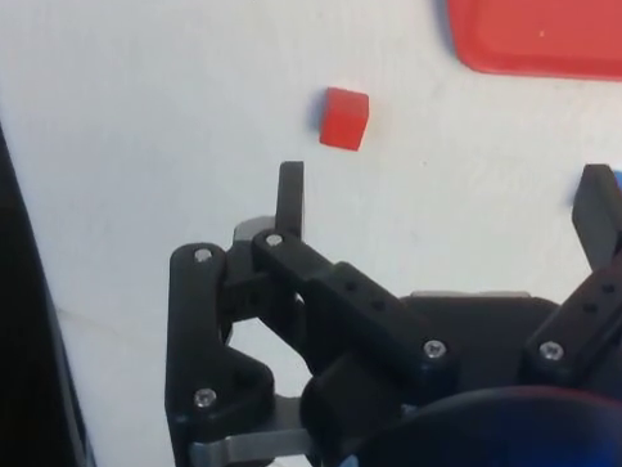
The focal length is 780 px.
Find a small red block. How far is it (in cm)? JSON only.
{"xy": [343, 119], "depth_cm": 52.7}
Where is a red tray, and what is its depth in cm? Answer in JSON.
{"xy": [596, 17], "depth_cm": 50.1}
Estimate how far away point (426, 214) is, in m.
0.612
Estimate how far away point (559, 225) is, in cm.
62.0
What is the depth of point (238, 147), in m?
0.572
